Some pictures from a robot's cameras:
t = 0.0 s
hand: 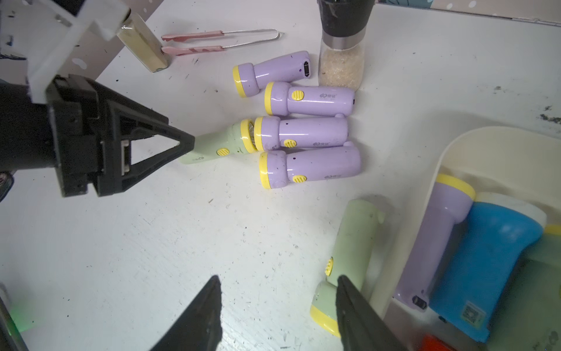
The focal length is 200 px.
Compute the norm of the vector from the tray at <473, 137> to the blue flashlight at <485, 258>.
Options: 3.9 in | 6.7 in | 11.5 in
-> 3.9 in
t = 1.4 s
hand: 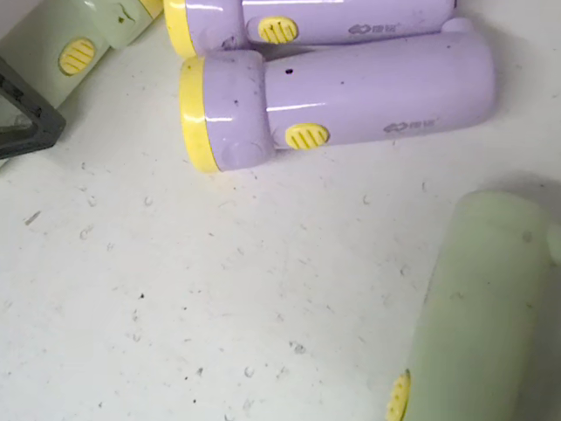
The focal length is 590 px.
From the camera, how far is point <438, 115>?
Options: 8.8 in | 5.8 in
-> 8.8 in
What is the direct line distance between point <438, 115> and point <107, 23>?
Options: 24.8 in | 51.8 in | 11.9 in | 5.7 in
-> 5.7 in
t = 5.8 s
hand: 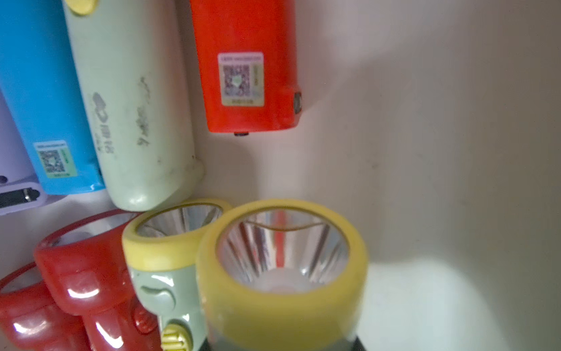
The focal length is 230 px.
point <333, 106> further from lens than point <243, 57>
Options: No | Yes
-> Yes
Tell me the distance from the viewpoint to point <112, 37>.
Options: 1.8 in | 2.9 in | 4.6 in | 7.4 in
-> 2.9 in
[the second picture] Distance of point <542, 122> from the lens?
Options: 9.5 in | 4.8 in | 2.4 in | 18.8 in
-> 9.5 in
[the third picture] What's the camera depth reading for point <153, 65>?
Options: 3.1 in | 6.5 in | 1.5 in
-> 3.1 in
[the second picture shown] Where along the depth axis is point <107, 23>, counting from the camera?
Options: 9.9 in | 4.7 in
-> 9.9 in
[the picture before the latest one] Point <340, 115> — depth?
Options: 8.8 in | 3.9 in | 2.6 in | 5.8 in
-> 8.8 in
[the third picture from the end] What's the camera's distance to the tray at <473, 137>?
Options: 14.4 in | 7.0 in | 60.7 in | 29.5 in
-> 7.0 in
